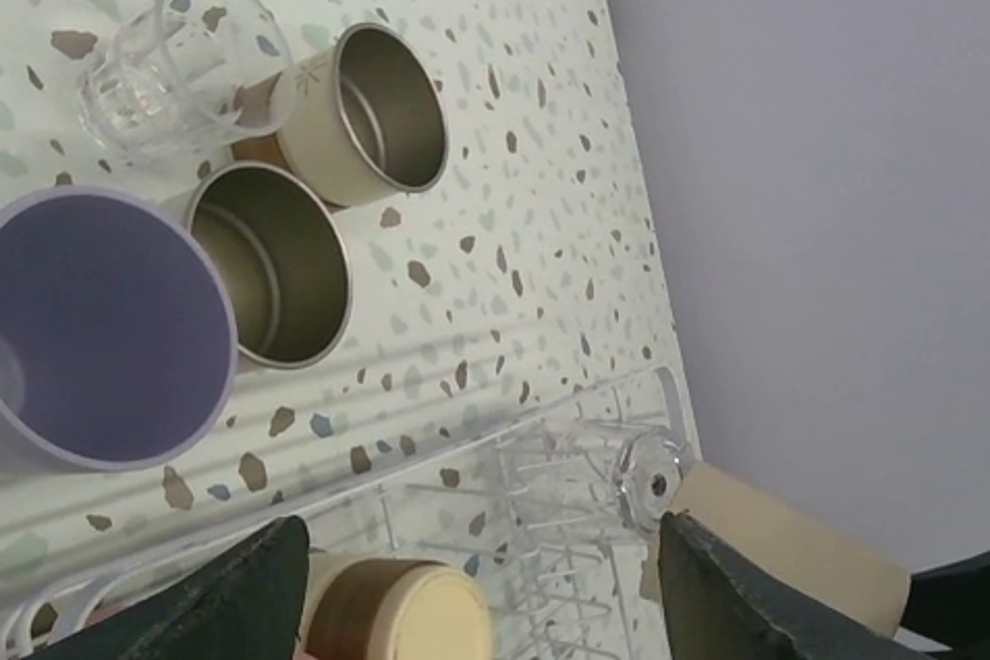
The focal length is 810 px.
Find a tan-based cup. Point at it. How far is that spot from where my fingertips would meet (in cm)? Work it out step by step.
Where the fingertips would meet: at (485, 524), depth ≈ 14.8 cm
Tan-based cup: at (264, 229), depth ≈ 33.7 cm
Ahead = object depth − fingertip depth = 33.7 − 14.8 = 18.9 cm
Right of the fingertips ≈ -10.3 cm
Down from the fingertips ≈ -9.2 cm
Distance = √(ahead² + right² + down²) = √(18.9² + (-10.3)² + (-9.2)²) = 23.4 cm
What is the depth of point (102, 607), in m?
0.31
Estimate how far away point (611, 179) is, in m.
0.77
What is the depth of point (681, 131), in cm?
86.3
